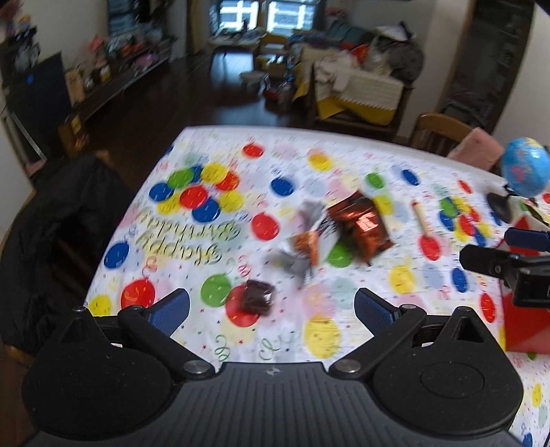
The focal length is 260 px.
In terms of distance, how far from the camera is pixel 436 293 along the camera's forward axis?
0.993 ft

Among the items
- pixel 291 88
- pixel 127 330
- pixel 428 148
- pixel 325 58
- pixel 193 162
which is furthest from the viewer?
pixel 291 88

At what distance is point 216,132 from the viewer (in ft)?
1.657

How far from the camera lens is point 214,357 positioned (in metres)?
0.237

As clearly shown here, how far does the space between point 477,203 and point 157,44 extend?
4.068 metres

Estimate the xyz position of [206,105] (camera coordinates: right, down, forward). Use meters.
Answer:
(-0.623, -1.177, 2.193)

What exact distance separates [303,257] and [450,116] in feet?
11.637

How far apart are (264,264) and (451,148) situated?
3.187 feet

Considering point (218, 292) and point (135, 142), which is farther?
point (135, 142)

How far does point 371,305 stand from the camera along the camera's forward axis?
11.3 centimetres

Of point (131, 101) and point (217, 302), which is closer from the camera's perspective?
point (217, 302)

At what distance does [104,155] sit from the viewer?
44.4 cm

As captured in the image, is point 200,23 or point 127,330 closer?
point 127,330

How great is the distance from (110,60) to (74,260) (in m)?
2.900

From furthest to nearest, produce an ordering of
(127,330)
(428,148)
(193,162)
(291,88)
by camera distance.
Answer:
1. (291,88)
2. (428,148)
3. (193,162)
4. (127,330)

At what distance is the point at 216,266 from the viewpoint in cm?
30.6

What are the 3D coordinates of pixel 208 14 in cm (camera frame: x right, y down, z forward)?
(-110.5, -374.0, 320.7)

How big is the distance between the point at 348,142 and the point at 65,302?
2.044ft

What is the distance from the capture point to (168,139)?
1.765 metres

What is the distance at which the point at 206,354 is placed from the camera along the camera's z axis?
0.780ft

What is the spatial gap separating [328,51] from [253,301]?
8.101 feet

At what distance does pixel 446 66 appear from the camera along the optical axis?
4.725 feet

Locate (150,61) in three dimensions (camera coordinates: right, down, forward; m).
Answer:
(-1.669, -2.292, 2.670)
